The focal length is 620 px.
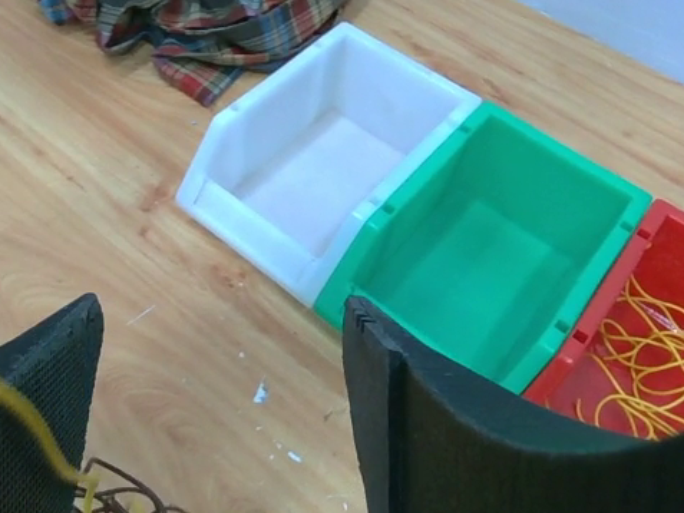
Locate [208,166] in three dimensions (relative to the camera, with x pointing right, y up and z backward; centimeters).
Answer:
(-8.9, 6.0, -40.0)

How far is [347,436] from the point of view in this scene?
37.5 cm

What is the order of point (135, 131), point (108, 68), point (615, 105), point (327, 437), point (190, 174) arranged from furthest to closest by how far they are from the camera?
point (615, 105), point (108, 68), point (135, 131), point (190, 174), point (327, 437)

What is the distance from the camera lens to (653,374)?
1.363 ft

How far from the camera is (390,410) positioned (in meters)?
0.101

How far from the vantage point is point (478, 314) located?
0.434 metres

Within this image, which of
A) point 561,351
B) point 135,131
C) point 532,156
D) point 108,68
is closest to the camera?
point 561,351

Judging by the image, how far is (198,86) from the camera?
493mm

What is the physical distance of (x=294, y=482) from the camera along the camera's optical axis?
1.166ft

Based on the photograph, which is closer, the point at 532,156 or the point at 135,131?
the point at 532,156

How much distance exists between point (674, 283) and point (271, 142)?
0.283 m

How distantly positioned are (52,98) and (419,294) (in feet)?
1.097

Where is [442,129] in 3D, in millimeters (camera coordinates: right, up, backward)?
(64, 84, -415)

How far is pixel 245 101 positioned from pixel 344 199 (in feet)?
0.364

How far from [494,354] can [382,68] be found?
0.215 metres

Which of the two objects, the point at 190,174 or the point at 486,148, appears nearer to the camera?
the point at 190,174

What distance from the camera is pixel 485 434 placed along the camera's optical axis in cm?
7.0

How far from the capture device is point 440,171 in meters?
0.400

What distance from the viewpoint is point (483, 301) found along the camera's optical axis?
0.441m

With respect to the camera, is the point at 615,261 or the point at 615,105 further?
the point at 615,105

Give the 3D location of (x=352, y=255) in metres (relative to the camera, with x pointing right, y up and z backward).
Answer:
(0.004, 0.001, -0.368)

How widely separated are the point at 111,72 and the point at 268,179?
0.179 metres

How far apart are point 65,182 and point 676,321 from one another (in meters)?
0.433
